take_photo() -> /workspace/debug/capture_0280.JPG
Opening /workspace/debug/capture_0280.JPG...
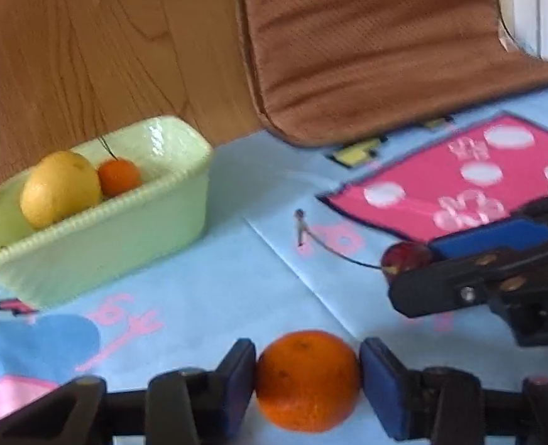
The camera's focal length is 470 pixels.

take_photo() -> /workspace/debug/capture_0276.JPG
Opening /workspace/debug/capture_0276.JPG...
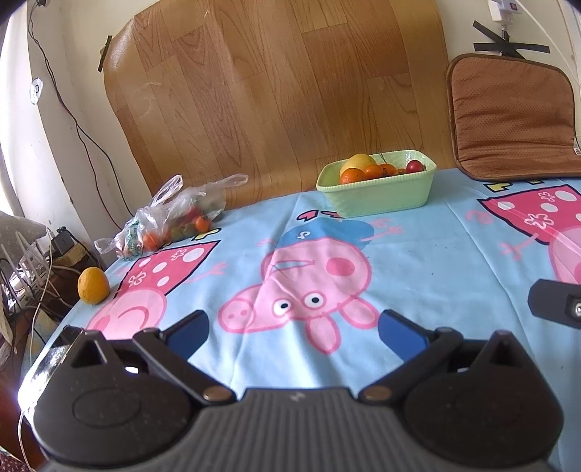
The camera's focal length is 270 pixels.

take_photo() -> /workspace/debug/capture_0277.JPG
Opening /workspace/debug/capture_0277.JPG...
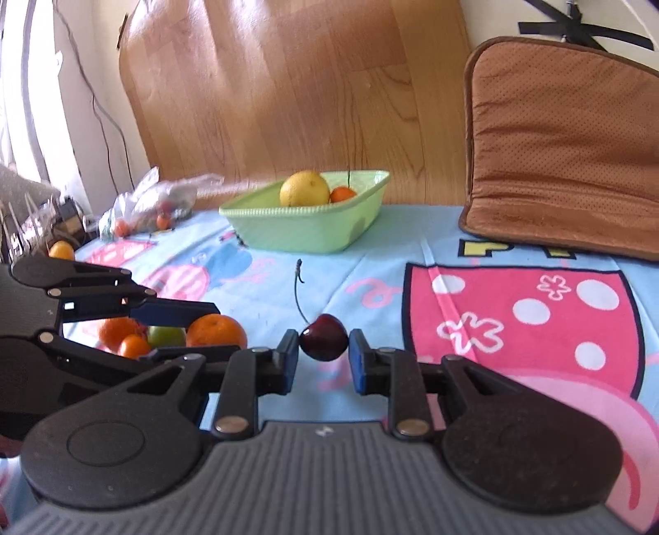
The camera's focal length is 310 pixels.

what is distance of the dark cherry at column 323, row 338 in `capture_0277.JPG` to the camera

139 millimeters

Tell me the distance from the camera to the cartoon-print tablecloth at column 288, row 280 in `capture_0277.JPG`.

278 millimeters

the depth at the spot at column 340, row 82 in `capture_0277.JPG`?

393 millimeters

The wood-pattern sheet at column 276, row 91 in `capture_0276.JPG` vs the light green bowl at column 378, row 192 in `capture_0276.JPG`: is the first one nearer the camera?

no

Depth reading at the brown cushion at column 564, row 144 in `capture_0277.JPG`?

283 millimeters

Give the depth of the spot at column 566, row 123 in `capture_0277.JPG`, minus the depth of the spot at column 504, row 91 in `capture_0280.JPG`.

-137 millimeters

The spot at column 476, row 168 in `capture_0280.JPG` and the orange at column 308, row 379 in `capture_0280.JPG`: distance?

232 millimeters

